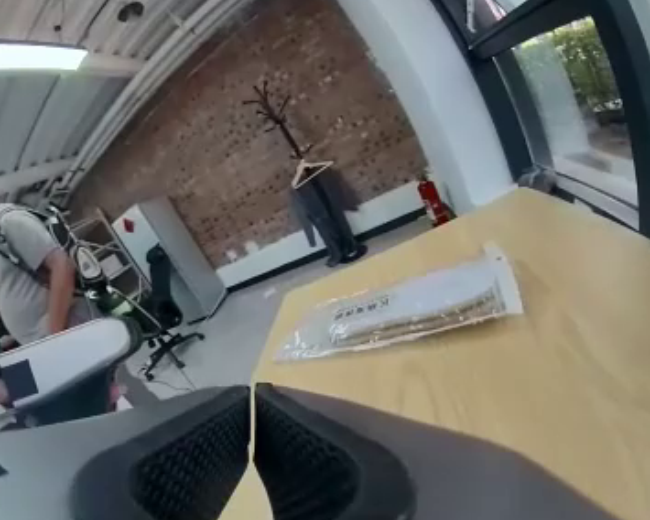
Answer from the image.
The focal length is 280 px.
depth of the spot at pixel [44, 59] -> Estimated at 3.1ft.
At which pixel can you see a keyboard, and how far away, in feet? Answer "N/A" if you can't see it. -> N/A
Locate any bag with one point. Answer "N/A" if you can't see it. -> [409, 303]
